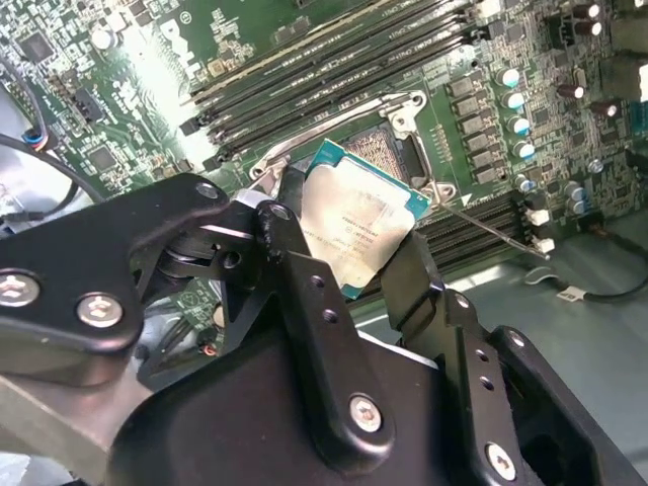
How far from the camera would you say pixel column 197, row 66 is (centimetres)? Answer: 20 cm
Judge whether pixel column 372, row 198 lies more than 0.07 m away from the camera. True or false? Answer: true
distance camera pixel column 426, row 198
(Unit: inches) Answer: 6 in
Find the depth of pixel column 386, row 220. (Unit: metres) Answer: 0.14 m
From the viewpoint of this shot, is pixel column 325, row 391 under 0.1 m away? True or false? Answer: true
